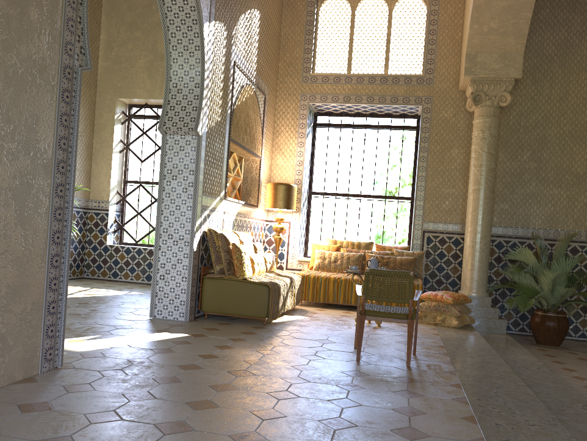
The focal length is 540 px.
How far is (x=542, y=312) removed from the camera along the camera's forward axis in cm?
1120

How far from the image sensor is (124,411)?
14.3 feet

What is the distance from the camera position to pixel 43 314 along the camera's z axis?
5298 mm

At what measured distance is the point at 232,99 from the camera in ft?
34.6

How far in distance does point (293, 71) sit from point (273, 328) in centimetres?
752

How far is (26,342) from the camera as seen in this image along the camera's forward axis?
16.7 feet

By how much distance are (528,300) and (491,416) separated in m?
6.26

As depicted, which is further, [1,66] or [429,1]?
[429,1]

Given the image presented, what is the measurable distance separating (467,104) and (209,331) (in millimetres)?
8316

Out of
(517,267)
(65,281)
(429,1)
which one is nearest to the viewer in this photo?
(65,281)

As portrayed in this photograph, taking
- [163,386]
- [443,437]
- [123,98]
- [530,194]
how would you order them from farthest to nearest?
[123,98] > [530,194] > [163,386] > [443,437]

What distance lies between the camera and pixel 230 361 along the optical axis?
6399 millimetres

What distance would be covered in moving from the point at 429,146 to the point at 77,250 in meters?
9.54

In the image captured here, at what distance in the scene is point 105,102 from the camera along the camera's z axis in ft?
49.1

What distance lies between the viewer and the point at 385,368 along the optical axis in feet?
21.6

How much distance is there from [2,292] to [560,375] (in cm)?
809

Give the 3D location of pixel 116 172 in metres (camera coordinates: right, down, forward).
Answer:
(-4.91, -1.32, 15.11)

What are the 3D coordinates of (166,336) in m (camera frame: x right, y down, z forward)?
(-1.80, 1.65, 7.59)

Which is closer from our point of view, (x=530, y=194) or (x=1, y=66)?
(x=1, y=66)

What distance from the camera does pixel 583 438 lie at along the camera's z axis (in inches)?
199

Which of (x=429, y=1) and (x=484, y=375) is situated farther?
(x=429, y=1)

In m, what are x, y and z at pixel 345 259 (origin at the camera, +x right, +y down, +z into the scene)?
(1.23, 0.93, 12.70)

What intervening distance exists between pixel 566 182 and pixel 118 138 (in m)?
11.6
